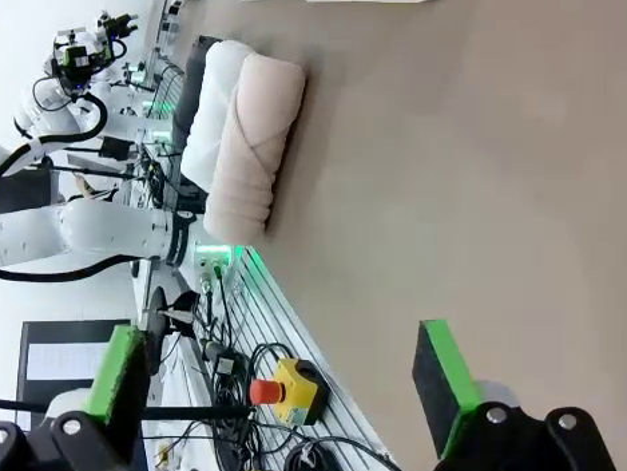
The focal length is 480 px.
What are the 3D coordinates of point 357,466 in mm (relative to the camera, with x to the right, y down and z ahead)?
(61, 305, 592)

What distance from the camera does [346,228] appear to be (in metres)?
0.426

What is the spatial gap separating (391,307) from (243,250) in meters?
0.711

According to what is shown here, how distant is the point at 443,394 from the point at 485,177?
19.9 cm

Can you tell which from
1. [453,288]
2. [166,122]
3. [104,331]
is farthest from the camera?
[166,122]

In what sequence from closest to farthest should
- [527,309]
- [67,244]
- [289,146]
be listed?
[527,309], [289,146], [67,244]

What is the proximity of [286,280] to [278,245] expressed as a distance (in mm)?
48

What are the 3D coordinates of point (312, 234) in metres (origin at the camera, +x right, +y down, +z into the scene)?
(-0.001, -0.001, 0.482)

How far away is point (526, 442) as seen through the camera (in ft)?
0.315

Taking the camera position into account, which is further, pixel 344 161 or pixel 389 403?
pixel 344 161

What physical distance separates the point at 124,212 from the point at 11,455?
97.0cm

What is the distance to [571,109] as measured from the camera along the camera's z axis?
23.1 cm

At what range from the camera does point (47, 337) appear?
4.124ft

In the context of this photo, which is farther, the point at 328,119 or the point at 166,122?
the point at 166,122

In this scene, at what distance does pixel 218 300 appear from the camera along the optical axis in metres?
1.127

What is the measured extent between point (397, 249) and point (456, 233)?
0.063m

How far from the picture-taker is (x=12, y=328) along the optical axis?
329.3 cm

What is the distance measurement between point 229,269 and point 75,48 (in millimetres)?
630

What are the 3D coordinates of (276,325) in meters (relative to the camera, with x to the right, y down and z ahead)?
(-0.067, 0.165, 0.875)

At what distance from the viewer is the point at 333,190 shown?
455 millimetres

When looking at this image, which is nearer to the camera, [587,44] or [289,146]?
[587,44]

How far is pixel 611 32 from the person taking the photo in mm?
206

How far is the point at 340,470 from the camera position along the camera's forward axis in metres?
0.635
